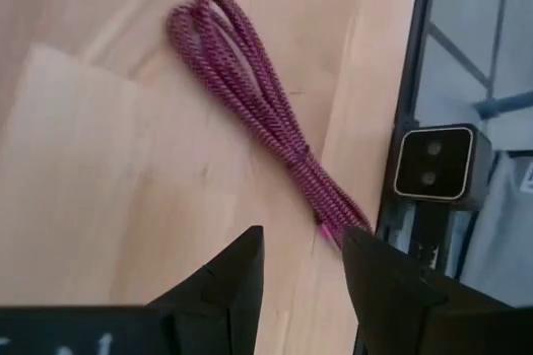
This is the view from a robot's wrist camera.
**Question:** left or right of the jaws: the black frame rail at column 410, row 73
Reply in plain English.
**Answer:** Right, as far as I can tell.

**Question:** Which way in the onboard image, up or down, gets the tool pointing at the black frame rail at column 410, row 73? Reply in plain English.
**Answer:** I'd say up.

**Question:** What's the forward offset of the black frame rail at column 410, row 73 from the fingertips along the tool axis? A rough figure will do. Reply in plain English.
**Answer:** About 16 cm, forward only.

